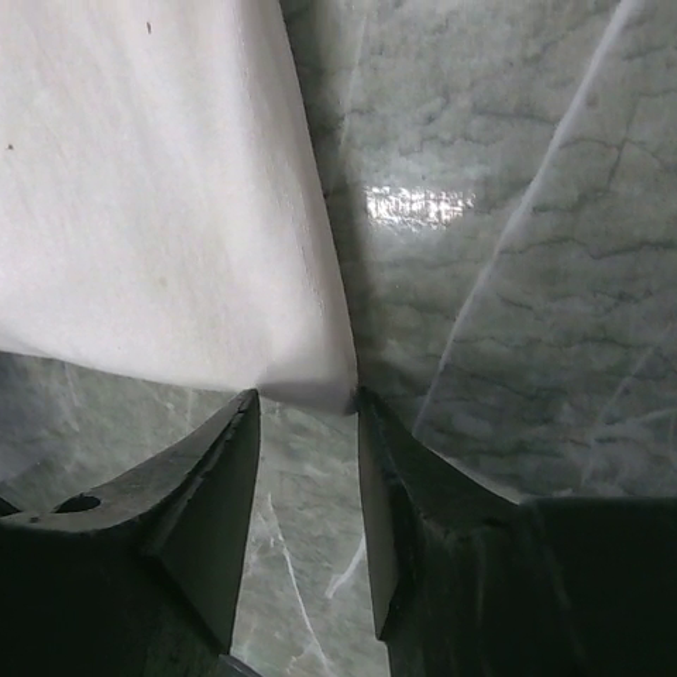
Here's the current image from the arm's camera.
Operator: Would lining up on the cloth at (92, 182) mean heading right? (Y/N)
Robot: N
Operator: Tell me the distance from the viewpoint to the cloth. [m] Round it. Number only.
Robot: 0.14
